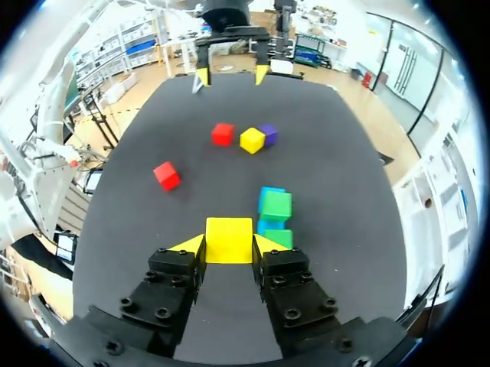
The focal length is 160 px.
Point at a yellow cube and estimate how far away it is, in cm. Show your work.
Pixel: (253, 139)
Opposite edges: (242, 133), (262, 147)
Apparent span = √((262 − 242)² + (147 − 133)²) = 24 px
Real span ≈ 4.3 cm
Depth = focal length × real span ÷ apparent span = 160 × 4.3 ÷ 24 = 28.7 cm
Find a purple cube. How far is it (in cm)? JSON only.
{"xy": [268, 129], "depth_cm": 28.7}
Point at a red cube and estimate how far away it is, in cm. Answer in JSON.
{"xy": [165, 173], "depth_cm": 23.6}
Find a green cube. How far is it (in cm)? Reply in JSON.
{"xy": [279, 236], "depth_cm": 15.7}
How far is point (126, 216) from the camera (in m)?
0.225
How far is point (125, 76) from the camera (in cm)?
225.0
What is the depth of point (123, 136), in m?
0.336
